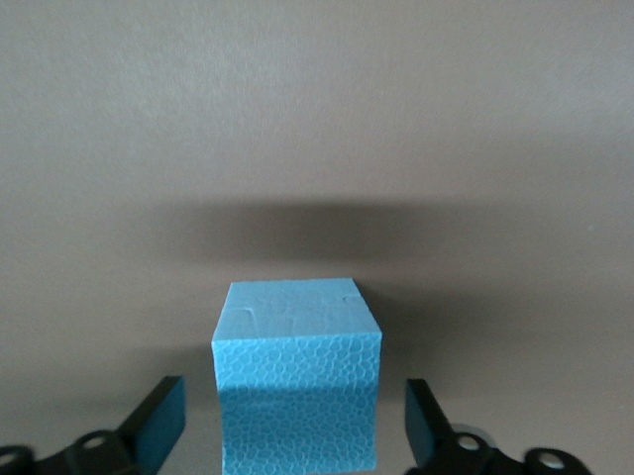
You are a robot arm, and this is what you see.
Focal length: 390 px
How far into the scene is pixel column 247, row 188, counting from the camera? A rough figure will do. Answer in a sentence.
The camera is 17 centimeters from pixel column 247, row 188.
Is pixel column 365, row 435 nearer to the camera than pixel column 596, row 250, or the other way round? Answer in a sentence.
That's pixel column 365, row 435.
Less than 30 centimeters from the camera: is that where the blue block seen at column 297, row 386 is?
yes
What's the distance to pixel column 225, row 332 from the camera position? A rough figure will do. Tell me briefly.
Approximately 13 centimeters.
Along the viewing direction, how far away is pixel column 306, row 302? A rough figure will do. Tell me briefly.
Estimated at 16 centimeters.
